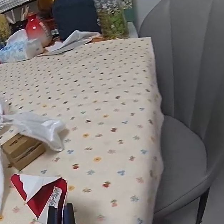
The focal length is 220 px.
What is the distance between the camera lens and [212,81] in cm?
60.3

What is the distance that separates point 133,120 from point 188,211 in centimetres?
82.9

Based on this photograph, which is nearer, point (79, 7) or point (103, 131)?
point (103, 131)

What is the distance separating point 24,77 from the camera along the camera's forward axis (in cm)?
53.6

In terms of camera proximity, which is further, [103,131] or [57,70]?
[57,70]

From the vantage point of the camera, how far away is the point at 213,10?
0.574 metres

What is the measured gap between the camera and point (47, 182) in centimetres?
14.1

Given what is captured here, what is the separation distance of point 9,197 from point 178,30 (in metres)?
0.703

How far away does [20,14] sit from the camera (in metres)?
0.914

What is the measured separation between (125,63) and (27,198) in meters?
0.403

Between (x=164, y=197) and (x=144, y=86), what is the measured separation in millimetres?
302

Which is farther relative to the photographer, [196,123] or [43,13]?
[43,13]

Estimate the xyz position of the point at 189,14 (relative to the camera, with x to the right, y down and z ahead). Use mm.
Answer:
(271, -326, 650)

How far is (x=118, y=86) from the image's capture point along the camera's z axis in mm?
392

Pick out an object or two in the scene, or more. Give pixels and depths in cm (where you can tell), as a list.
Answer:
- small brown box (21, 146): 23.9 cm
- white cloth (42, 127)
- torn red-and-white paper wrapper (41, 191): 14.4 cm
- tablecloth (92, 95): 37.7 cm
- grey chair (200, 81): 66.5 cm

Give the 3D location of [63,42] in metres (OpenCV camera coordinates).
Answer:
(-0.166, -0.264, 0.775)

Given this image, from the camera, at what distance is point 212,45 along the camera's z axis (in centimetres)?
58.8

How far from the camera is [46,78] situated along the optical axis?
489 millimetres
